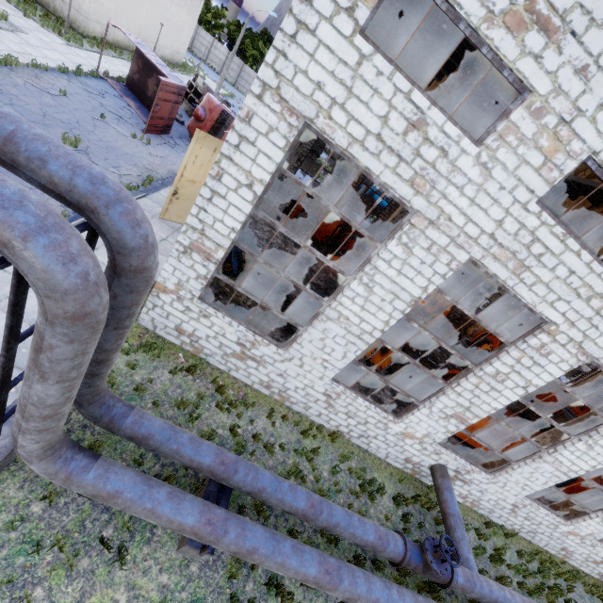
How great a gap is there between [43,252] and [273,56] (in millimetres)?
4917

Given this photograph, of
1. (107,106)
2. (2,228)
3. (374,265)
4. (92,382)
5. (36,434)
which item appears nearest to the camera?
(2,228)

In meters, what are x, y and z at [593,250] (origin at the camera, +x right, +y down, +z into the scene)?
(17.36, -3.06, 17.95)

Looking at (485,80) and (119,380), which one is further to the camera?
(485,80)

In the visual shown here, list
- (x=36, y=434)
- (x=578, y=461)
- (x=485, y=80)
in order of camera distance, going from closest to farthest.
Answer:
1. (x=36, y=434)
2. (x=485, y=80)
3. (x=578, y=461)

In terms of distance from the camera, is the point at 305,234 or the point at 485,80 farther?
the point at 305,234

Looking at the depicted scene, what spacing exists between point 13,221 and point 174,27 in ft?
136

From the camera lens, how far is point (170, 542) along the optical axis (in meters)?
5.85

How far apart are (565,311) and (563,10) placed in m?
5.71

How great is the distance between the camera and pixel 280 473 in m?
7.91

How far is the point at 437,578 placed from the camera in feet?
24.8

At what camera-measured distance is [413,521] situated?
32.0 feet

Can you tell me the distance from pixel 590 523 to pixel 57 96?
29.7m

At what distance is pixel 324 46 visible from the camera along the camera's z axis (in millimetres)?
5039

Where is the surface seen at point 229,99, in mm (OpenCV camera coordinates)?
(-9704, -27210, 40594)

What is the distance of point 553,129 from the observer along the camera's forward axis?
528cm

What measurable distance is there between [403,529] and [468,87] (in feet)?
48.6

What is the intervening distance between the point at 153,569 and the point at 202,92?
28367 mm

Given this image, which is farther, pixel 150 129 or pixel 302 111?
pixel 150 129

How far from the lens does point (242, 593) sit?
598 cm

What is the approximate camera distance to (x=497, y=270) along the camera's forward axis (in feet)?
22.1

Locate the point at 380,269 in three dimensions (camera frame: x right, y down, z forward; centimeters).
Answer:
(184, -74, 704)

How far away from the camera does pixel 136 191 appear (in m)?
13.2
